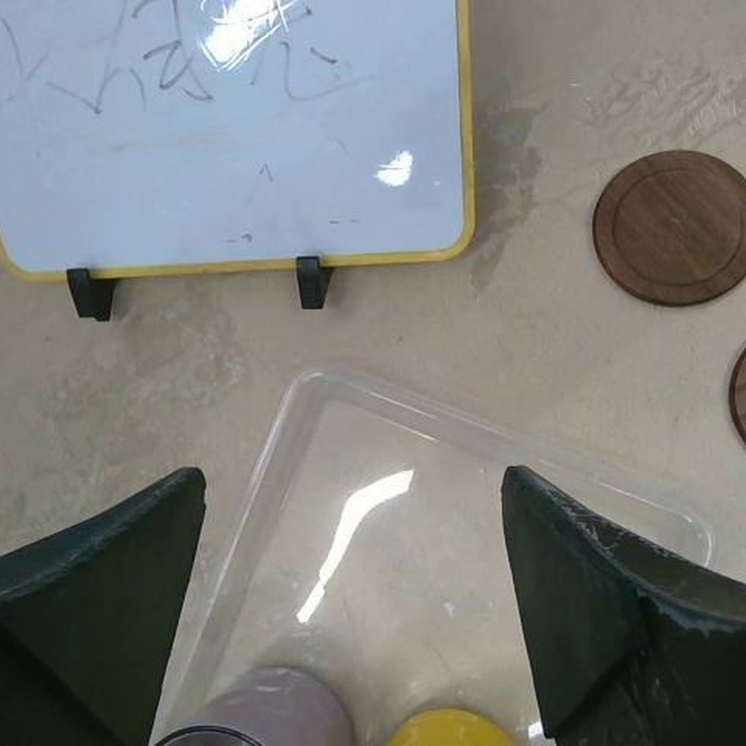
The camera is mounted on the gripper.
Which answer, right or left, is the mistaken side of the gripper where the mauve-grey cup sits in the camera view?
right
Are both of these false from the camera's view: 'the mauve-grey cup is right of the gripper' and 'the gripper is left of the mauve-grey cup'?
yes
